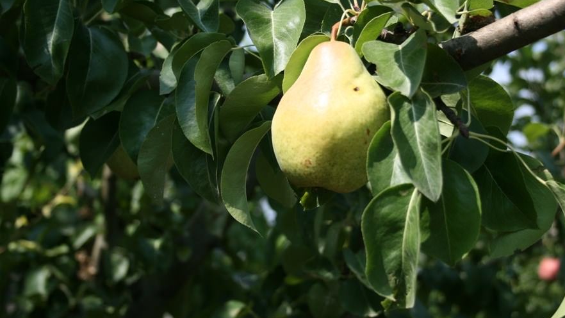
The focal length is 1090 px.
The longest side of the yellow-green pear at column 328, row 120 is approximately 3.6 in.
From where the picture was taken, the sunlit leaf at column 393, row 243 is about 25.8 in away.
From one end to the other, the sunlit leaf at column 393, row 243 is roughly 2.8 in.
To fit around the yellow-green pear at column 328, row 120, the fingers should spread 2.5 in.
